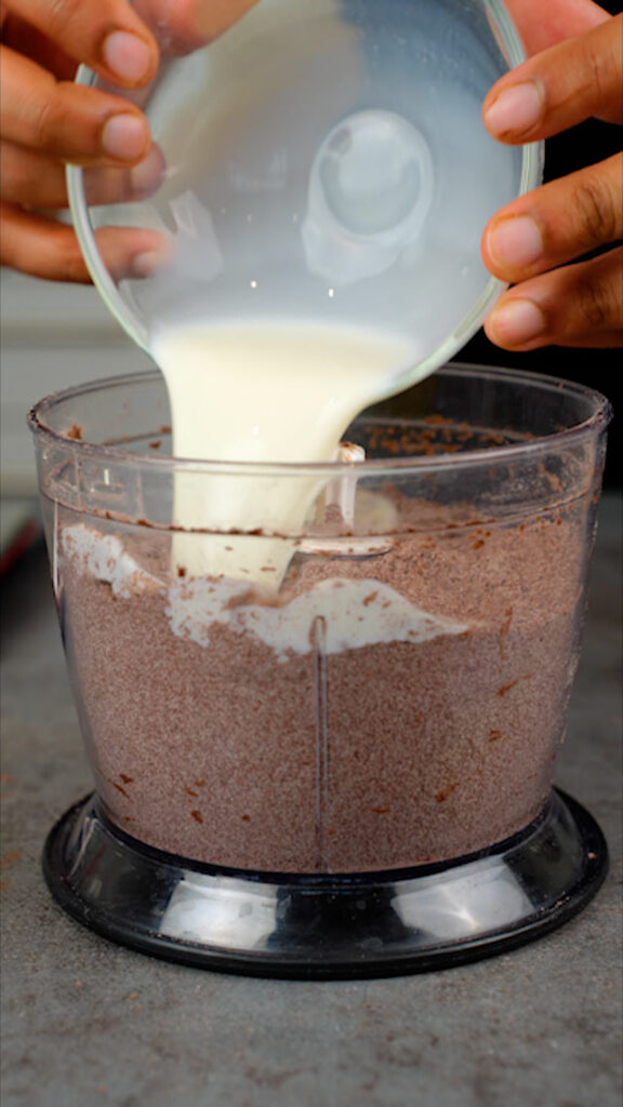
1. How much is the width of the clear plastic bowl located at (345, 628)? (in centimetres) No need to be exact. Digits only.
12
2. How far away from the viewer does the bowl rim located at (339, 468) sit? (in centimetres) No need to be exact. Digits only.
39
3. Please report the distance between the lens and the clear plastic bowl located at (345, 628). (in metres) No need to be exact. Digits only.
0.41
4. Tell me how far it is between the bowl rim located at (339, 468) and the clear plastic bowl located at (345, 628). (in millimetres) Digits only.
35
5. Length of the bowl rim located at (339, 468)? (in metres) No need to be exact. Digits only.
0.12
